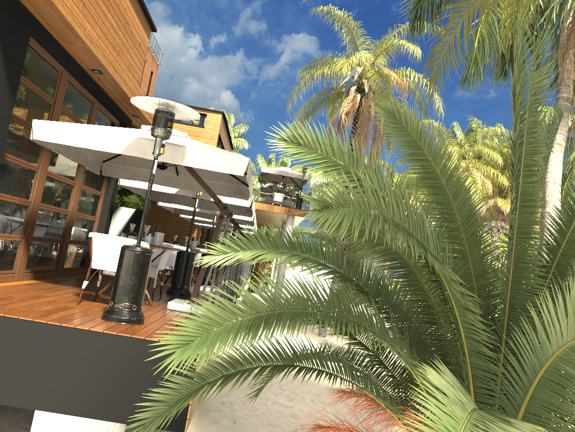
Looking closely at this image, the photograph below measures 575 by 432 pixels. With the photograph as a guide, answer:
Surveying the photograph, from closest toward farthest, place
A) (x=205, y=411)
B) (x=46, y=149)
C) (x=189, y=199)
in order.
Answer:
1. (x=46, y=149)
2. (x=205, y=411)
3. (x=189, y=199)

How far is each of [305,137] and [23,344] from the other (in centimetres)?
287

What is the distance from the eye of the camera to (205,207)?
36.6ft

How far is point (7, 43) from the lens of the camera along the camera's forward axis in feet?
16.4

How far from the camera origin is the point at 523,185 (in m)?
3.36

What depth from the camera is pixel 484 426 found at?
2.31 meters

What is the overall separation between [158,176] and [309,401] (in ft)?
18.0

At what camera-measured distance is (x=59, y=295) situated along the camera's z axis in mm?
5802

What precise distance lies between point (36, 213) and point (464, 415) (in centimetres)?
596

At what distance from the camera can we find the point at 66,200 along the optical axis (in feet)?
24.6

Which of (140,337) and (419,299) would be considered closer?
(140,337)

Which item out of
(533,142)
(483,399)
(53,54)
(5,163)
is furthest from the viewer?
(53,54)

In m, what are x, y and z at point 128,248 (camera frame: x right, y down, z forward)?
(-1.51, 0.40, 4.73)

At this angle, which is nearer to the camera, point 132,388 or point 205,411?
point 132,388

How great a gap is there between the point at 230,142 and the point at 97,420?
82.2ft

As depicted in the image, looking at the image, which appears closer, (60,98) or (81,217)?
(60,98)

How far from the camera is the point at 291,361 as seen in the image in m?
3.69

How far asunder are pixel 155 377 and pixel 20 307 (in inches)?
59.4

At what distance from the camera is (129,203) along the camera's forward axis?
16.6m

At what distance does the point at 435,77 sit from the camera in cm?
734

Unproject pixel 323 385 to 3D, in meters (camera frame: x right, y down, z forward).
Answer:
(0.81, 4.07, 11.37)

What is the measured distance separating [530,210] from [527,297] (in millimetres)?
654

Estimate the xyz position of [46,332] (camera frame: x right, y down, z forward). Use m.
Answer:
(-2.00, 1.04, 4.14)
